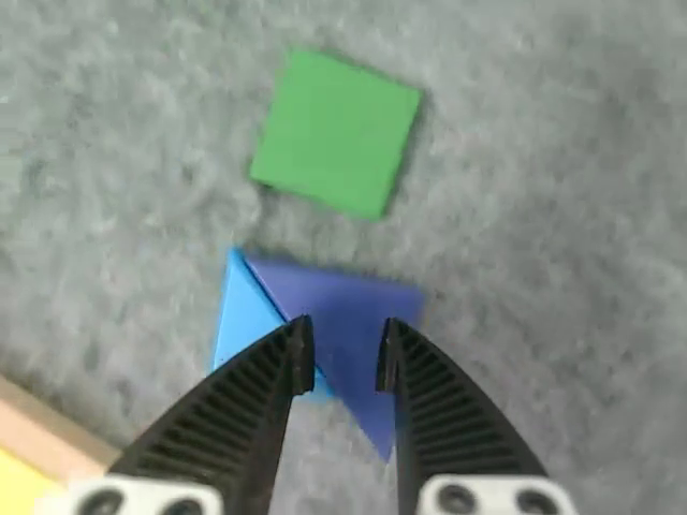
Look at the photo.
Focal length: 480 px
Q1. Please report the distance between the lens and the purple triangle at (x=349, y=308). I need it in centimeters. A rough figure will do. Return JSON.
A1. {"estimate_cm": 13}

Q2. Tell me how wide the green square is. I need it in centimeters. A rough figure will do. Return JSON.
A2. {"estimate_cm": 4}

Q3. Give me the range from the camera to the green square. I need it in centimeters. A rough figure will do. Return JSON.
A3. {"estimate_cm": 13}

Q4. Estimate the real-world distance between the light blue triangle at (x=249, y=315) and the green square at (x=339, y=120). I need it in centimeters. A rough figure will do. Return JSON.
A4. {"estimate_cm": 6}

